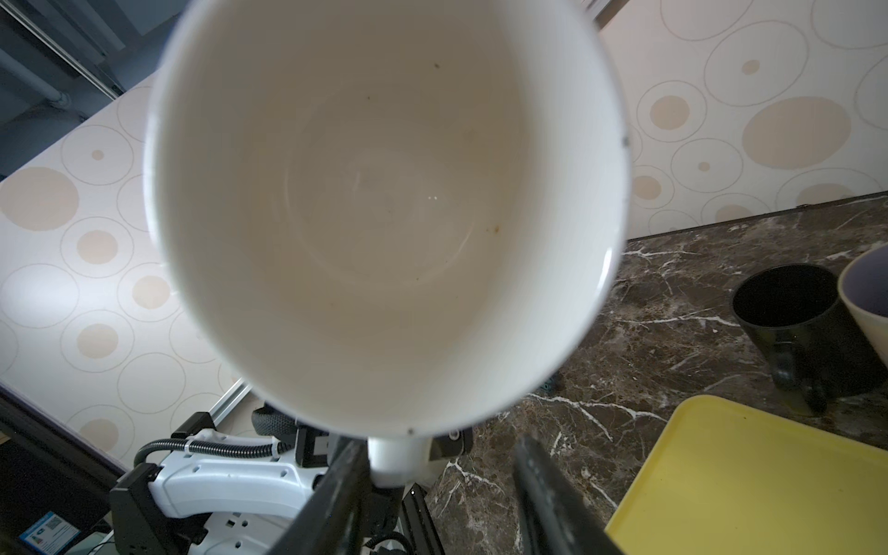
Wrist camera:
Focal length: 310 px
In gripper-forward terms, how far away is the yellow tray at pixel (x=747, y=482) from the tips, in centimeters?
About 12 centimeters.
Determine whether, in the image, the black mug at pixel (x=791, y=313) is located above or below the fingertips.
Above.
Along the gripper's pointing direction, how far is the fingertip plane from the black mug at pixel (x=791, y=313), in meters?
About 0.21 meters.
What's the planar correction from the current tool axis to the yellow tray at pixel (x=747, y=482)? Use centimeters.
Right 30 centimeters and down 22 centimeters.
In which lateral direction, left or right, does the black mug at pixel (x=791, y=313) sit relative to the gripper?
Right.
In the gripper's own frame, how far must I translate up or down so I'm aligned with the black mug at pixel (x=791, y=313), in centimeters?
Down 9 centimeters.
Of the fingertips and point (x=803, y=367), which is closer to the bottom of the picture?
The fingertips.
